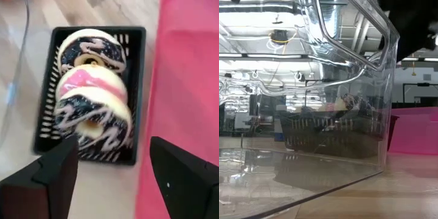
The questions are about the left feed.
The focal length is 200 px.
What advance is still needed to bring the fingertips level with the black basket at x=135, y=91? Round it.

~11 centimeters

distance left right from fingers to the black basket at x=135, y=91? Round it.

3 centimeters to the right

